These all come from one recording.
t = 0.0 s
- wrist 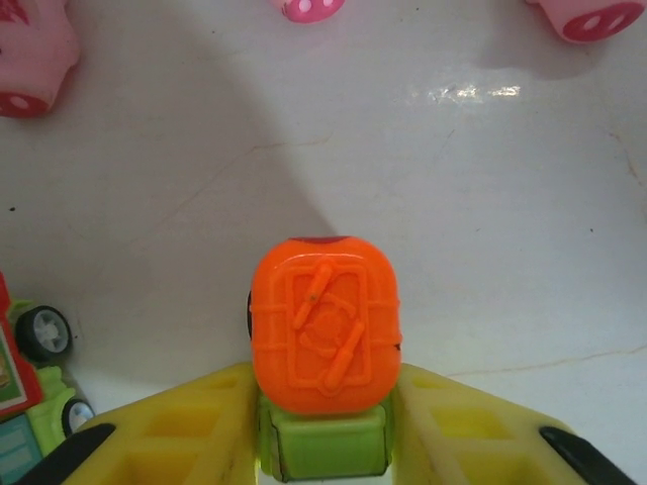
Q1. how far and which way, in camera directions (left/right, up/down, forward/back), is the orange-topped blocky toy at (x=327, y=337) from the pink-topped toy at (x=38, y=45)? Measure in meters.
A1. 0.069 right, then 0.064 down, then 0.024 back

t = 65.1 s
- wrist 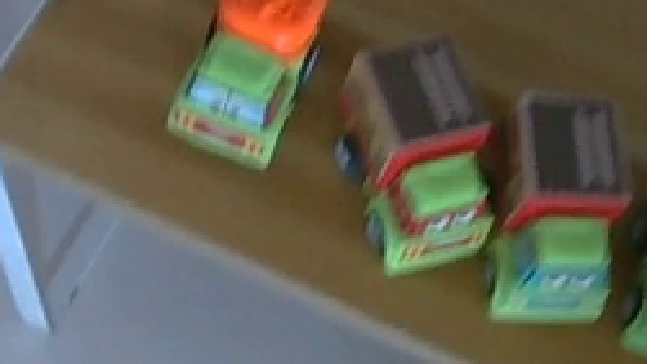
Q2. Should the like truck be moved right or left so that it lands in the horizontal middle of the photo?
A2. left

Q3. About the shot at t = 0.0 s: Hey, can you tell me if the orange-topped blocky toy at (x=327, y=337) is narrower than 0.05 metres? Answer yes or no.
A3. yes

